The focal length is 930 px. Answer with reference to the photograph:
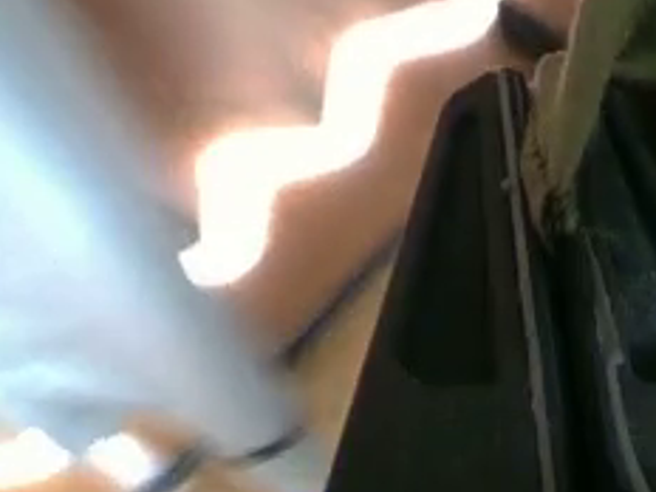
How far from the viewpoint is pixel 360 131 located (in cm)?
92.4

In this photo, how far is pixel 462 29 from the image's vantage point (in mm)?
922

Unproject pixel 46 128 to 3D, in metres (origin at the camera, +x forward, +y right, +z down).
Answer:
(0.313, -0.091, -0.039)

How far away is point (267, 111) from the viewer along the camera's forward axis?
851mm

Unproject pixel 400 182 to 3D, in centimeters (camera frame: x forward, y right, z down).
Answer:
(89.9, 7.2, -6.4)

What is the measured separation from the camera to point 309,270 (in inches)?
34.68

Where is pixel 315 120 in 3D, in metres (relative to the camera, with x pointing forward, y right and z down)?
(0.894, -0.011, -0.123)

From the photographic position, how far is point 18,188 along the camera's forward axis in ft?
1.113

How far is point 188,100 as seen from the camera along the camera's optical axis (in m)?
0.793

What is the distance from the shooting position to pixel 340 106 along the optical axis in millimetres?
901

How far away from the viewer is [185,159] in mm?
833

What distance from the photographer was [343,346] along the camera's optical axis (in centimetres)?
84.5

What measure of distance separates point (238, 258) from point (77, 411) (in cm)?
34.0
